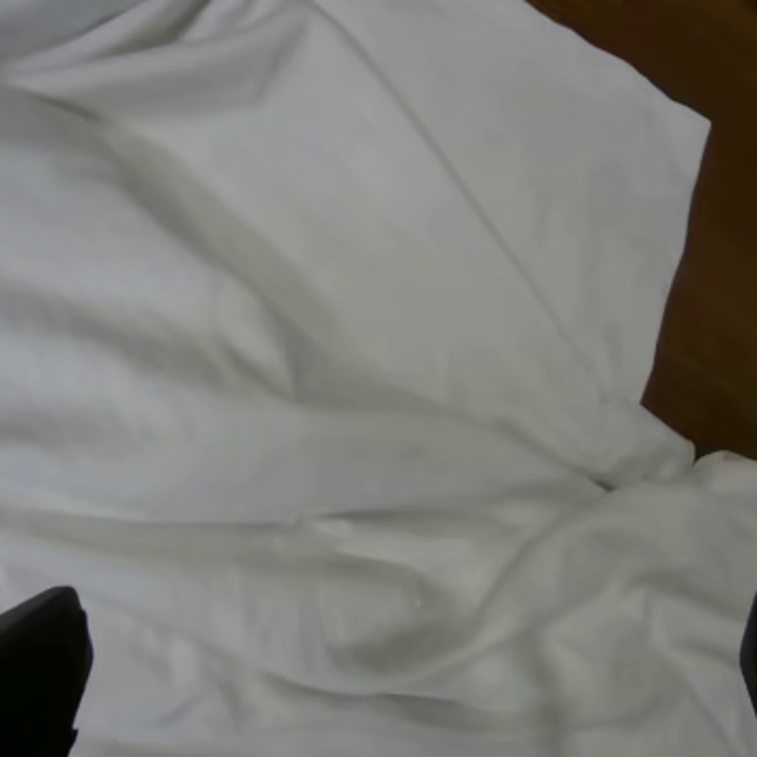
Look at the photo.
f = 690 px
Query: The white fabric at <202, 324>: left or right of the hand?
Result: Left
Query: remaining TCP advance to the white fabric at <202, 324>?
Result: 0.149 m
